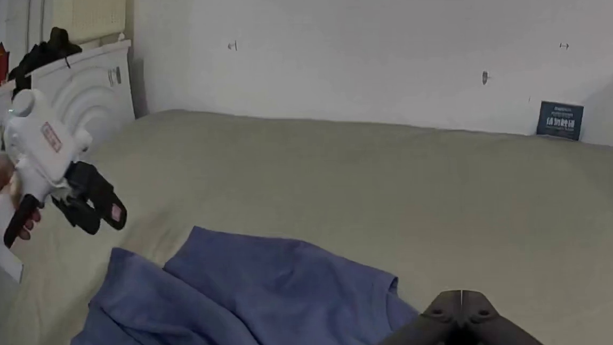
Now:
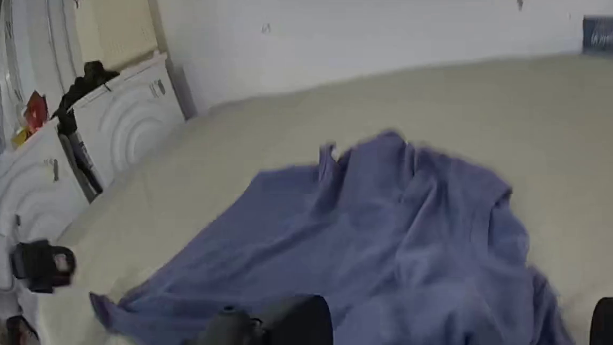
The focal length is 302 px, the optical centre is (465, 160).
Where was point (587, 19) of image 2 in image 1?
[546, 103]
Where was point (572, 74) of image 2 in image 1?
[520, 160]
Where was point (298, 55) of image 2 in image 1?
[257, 81]
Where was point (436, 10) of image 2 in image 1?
[402, 69]
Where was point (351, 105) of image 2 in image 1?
[302, 158]
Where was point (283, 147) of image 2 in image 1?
[230, 194]
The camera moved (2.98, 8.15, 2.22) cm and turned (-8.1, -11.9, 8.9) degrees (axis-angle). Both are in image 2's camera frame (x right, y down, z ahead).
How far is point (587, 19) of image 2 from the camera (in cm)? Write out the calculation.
In image 1: (546, 103)
Lens distortion: too large to triangulate
Estimated depth ≈ 94.0 cm
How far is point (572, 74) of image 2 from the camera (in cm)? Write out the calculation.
In image 1: (520, 160)
Lens distortion: too large to triangulate
Estimated depth ≈ 71.7 cm
